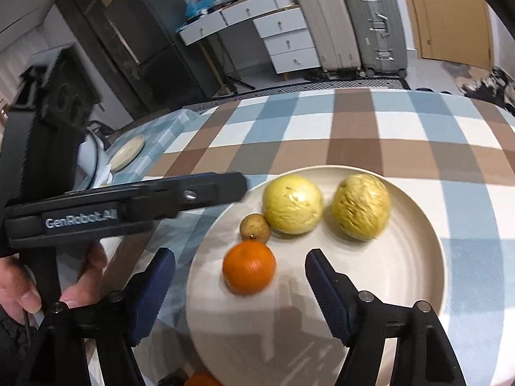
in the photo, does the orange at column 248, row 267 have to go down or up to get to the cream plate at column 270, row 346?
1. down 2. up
1. down
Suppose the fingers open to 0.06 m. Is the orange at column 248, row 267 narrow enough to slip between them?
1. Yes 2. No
1. Yes
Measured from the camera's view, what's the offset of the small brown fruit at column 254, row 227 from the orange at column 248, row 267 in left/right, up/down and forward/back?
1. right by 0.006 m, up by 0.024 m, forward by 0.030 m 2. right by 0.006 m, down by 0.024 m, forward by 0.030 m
1. right by 0.006 m, up by 0.024 m, forward by 0.030 m
